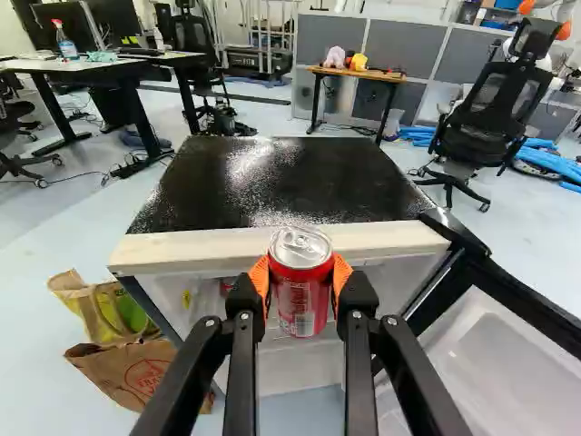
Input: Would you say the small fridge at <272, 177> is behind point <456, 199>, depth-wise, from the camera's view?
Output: no
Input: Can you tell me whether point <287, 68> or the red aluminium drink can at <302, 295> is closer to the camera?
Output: The red aluminium drink can at <302, 295> is in front.
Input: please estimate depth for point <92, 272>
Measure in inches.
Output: Maybe 44.8 in.
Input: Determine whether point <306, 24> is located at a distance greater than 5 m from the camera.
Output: no
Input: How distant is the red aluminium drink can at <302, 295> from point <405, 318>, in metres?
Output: It comes to 0.353 m.
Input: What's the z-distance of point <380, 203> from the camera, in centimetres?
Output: Around 35.8 cm.
